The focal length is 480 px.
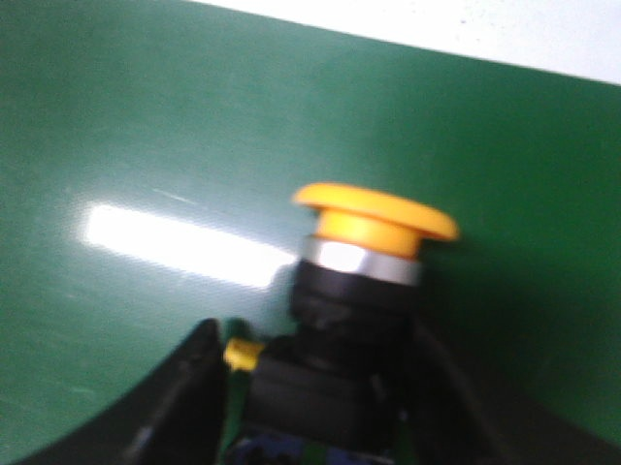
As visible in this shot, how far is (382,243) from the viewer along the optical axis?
3.93 inches

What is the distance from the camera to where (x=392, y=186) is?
13.6cm

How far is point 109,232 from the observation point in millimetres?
141

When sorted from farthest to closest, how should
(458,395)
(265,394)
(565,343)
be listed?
(565,343)
(265,394)
(458,395)

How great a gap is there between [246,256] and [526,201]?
7.9 cm

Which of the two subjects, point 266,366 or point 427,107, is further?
point 427,107

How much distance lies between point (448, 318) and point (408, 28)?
0.087 m

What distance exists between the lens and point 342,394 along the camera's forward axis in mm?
97

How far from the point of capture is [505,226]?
0.132 m

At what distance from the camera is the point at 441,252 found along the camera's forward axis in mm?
133

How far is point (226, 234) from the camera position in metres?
0.138

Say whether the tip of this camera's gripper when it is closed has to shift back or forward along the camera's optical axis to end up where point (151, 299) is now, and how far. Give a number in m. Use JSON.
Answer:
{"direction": "forward", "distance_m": 0.021}

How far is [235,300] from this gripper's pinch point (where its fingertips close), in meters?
0.032

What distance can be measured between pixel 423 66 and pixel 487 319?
0.074m

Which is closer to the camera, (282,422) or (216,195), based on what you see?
(282,422)

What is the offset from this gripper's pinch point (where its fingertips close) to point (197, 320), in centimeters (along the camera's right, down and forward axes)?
(-3.4, -0.4, 1.9)

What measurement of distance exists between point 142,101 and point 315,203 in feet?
0.233

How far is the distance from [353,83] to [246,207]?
0.158 ft

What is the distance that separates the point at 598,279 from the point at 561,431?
0.076 metres

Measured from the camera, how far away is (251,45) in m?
0.145

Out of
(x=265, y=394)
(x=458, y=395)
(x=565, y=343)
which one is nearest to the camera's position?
(x=458, y=395)

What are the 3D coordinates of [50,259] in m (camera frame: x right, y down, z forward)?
(-0.075, 0.011, 0.141)

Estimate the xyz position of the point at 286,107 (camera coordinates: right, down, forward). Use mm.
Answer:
(-6, -34, 142)

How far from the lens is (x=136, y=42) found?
14.8cm

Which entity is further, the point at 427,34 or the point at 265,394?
the point at 427,34

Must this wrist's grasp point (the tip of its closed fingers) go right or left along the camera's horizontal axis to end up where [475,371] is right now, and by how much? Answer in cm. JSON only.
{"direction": "right", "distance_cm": 2.7}

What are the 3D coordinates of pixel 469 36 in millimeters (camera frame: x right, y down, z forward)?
(49, -56, 145)
